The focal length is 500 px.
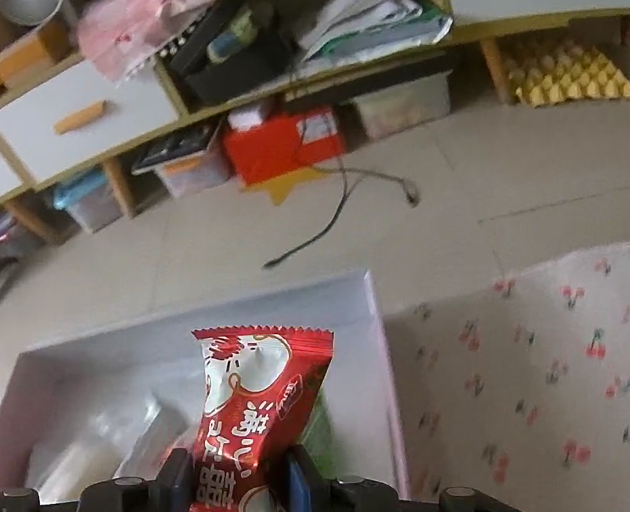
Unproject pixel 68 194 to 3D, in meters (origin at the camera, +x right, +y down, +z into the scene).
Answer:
(-0.553, -0.156, 1.053)

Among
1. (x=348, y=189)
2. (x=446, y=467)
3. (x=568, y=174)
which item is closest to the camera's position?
(x=446, y=467)

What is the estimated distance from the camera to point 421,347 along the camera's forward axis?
11.19 inches

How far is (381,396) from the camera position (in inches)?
10.59

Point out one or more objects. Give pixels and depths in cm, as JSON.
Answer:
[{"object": "red-and-white candy packet", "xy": [258, 412], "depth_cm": 13.0}, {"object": "pink box", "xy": [380, 331], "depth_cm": 24.8}]

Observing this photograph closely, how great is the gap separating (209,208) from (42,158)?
0.38m

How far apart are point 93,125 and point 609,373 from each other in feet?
3.14

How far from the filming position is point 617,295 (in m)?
0.26

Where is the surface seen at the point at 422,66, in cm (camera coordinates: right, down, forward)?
(21.4, -36.8, 91.5)

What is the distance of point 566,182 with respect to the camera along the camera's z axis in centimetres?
81.3

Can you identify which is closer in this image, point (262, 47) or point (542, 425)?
point (542, 425)

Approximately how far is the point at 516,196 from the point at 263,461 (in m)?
0.80

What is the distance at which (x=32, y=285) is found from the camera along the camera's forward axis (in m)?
1.07

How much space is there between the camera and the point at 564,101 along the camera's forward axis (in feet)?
3.18

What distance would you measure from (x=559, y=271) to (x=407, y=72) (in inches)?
28.51

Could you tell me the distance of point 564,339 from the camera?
26.0cm

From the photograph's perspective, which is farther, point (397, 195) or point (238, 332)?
point (397, 195)

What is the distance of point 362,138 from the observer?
1039mm
